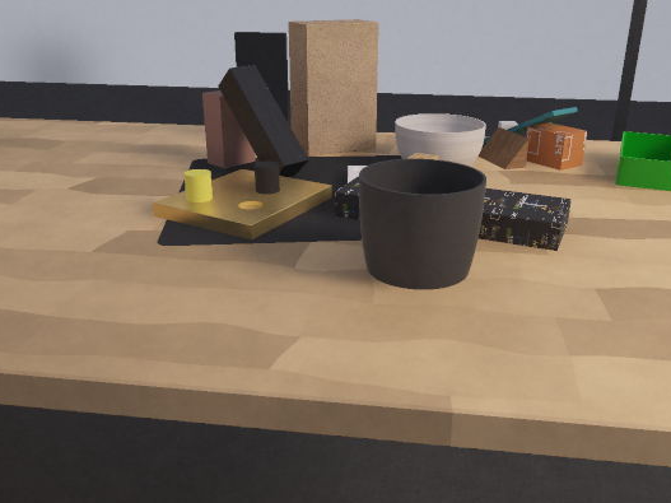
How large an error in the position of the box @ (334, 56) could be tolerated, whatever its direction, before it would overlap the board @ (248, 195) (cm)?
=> about 14.3 cm
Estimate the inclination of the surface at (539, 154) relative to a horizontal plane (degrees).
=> about 90 degrees
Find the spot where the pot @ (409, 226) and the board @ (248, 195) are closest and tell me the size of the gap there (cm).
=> about 12.0 cm
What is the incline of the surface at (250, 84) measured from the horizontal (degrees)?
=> about 47 degrees
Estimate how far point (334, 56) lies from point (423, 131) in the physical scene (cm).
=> about 17.8 cm
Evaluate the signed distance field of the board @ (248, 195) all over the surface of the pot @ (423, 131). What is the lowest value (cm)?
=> about 15.0 cm
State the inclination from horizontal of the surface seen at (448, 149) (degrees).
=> about 82 degrees
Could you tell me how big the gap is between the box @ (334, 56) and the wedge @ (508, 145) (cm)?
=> about 15.1 cm
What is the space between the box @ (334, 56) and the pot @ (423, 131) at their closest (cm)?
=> about 6.1 cm
